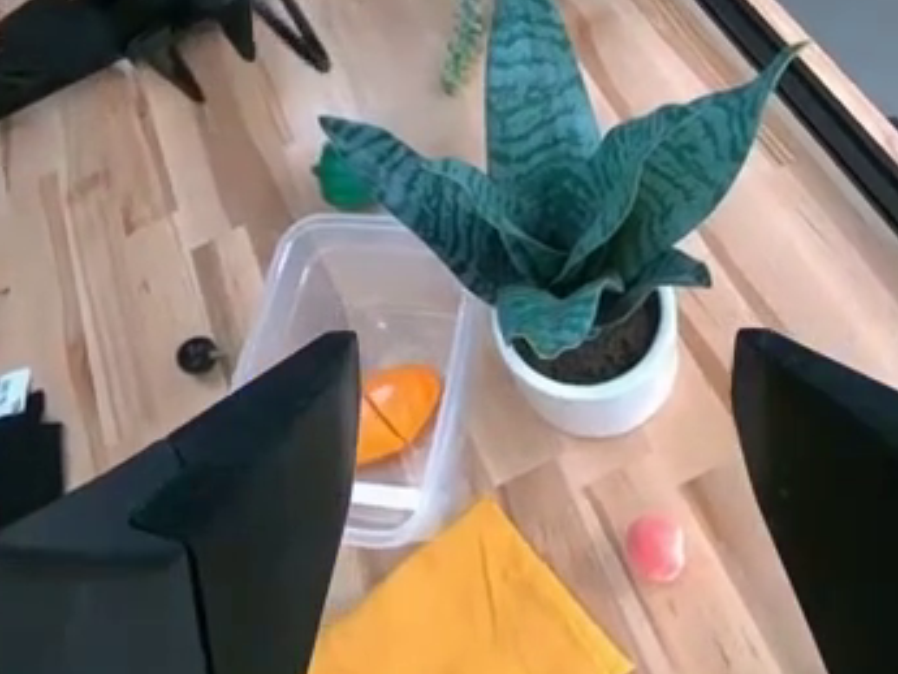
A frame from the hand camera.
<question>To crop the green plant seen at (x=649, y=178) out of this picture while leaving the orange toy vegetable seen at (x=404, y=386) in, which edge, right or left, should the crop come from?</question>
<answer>right</answer>
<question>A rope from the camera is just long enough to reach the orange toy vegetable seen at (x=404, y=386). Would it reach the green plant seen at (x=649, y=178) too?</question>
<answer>yes</answer>
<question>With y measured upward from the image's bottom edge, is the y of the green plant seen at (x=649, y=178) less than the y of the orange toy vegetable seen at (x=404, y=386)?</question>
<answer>no</answer>
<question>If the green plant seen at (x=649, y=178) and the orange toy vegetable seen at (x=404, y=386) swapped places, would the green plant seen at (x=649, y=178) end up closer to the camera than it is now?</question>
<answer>no</answer>
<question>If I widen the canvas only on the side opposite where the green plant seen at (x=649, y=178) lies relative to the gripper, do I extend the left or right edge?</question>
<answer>left</answer>
